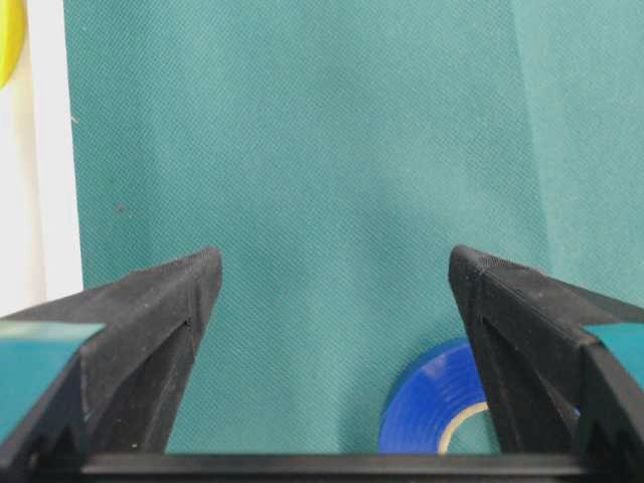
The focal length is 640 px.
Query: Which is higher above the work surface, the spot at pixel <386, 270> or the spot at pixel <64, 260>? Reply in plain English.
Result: Of the spot at pixel <386, 270> and the spot at pixel <64, 260>, the spot at pixel <64, 260> is higher.
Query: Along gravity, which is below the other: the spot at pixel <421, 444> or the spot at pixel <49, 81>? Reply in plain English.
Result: Of the spot at pixel <421, 444> and the spot at pixel <49, 81>, the spot at pixel <421, 444> is lower.
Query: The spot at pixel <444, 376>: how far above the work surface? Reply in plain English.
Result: The spot at pixel <444, 376> is 17 millimetres above the work surface.
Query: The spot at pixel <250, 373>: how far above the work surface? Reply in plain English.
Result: Relative to the work surface, the height of the spot at pixel <250, 373> is 0 millimetres.
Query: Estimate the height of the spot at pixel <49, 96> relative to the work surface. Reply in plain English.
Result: Relative to the work surface, the height of the spot at pixel <49, 96> is 41 millimetres.
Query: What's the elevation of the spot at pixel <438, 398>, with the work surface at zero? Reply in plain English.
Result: Measured up from the work surface, the spot at pixel <438, 398> is at 17 millimetres.
